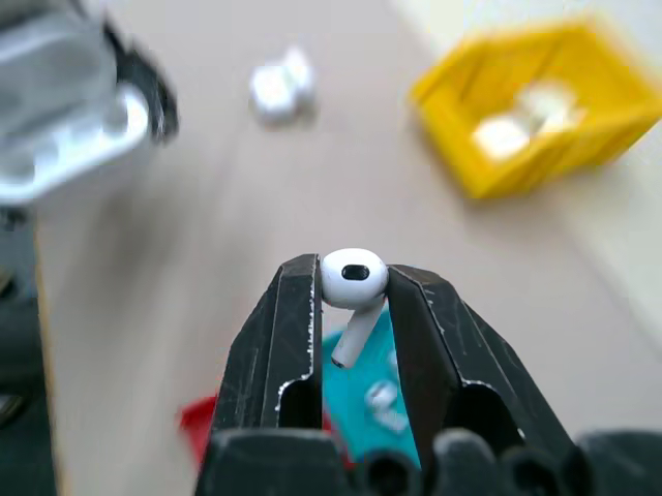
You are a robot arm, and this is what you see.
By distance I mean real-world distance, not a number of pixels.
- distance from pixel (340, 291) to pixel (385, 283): 11 millimeters
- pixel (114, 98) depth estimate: 123 millimeters
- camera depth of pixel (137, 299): 265 millimeters
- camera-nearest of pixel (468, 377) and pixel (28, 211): pixel (468, 377)
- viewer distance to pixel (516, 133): 365 millimeters
